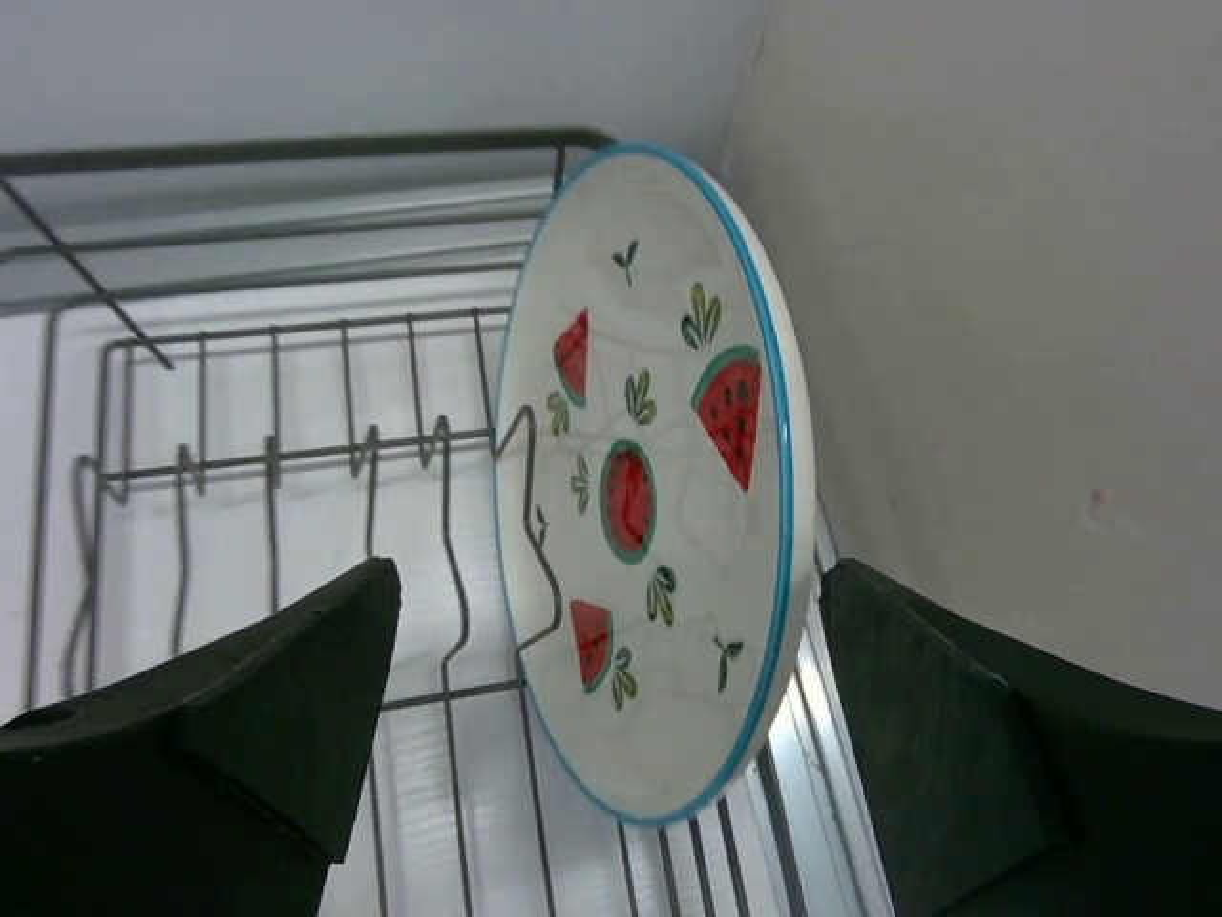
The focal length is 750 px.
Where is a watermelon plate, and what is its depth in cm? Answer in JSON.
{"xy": [661, 480], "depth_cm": 22.4}
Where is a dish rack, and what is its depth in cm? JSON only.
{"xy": [289, 151], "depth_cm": 26.2}
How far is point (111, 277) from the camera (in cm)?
35.3
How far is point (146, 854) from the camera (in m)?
0.069
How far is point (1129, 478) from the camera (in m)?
0.208
